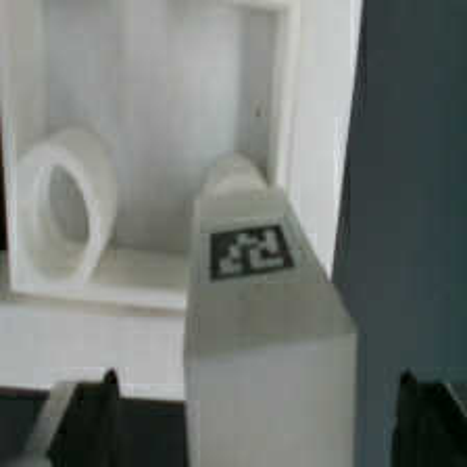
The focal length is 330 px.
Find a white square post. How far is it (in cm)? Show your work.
Location: (261, 313)
Edges: (186, 328), (353, 328)
Span in pixels = 353 - 186 = 167 px
Actual span ≈ 3.1 cm
Distance from the camera = focal length * actual span / span in pixels = 330 * 3.1 / 167 = 6.1 cm
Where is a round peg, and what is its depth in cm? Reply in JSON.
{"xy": [74, 205], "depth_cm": 14.3}
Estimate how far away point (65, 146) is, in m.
0.120
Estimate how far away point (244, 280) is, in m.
0.075
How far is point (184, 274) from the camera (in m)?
0.140
